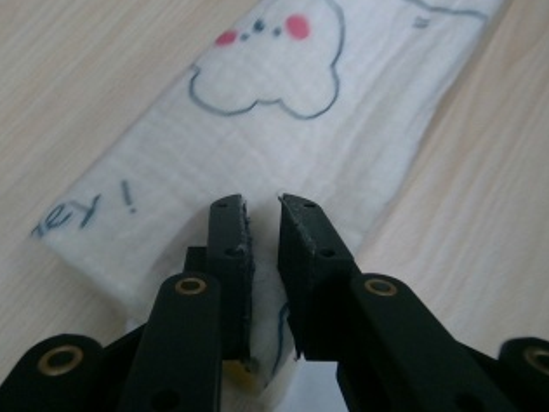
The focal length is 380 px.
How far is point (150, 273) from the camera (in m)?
0.096
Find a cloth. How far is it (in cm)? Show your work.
Pixel: (294, 113)
Opposite edges: (187, 70), (386, 202)
Size in pixels = √((386 − 187)² + (202 − 70)²) = 239 px
True size ≈ 7.9 cm
Depth = focal length × true size ÷ size in pixels = 380 × 7.9 ÷ 239 = 12.6 cm
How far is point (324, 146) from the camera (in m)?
0.123
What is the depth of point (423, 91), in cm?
14.5
